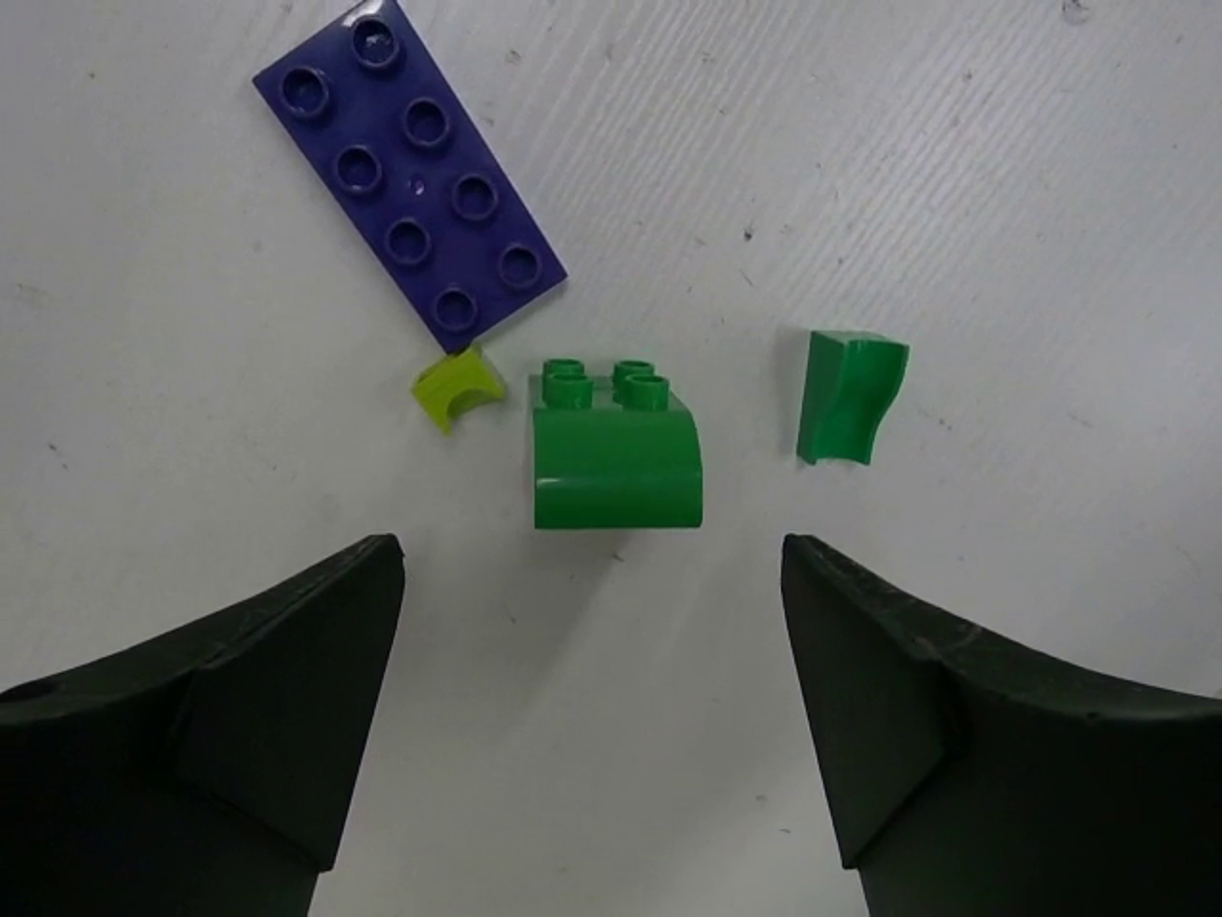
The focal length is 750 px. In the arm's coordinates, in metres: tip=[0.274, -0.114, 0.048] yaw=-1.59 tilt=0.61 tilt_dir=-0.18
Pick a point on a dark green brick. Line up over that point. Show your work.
Dark green brick: pixel (615, 455)
Spot straight below the gripper: (576, 492)
Error right in the picture ≈ 0.006 m
Error up in the picture ≈ 0.021 m
Picture right, in the arm's axes = (cos(yaw), sin(yaw)) = (cos(-1.59), sin(-1.59)) = (-0.019, -1.000)
Picture up, in the arm's axes = (-sin(yaw), cos(yaw)) = (1.000, -0.019)
Move = error right × picture right + error up × picture up = 0.006 × (-0.019, -1.000) + 0.021 × (1.000, -0.019) = (0.021, -0.006) m
New position = tip + move = (0.274, -0.114) + (0.021, -0.006) = (0.295, -0.120) m
Length of the move = √(0.021² + (-0.006)²) = 0.022 m
Lined up before moving (within 0.02 m)? 0.022 ≥ 0.02, so no
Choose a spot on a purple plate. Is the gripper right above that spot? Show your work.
Purple plate: pixel (409, 172)
Spot straight below the gripper: (576, 492)
Error right in the picture ≈ -0.032 m
Error up in the picture ≈ 0.073 m
Picture right, in the arm's axes = (cos(yaw), sin(yaw)) = (cos(-1.59), sin(-1.59)) = (-0.019, -1.000)
Picture up, in the arm's axes = (-sin(yaw), cos(yaw)) = (1.000, -0.019)
Move = error right × picture right + error up × picture up = -0.032 × (-0.019, -1.000) + 0.073 × (1.000, -0.019) = (0.074, 0.031) m
New position = tip + move = (0.274, -0.114) + (0.074, 0.031) = (0.348, -0.083) m
Length of the move = √(0.074² + 0.031²) = 0.080 m
Lined up (within 0.02 m)? 0.080 ≥ 0.02, so no
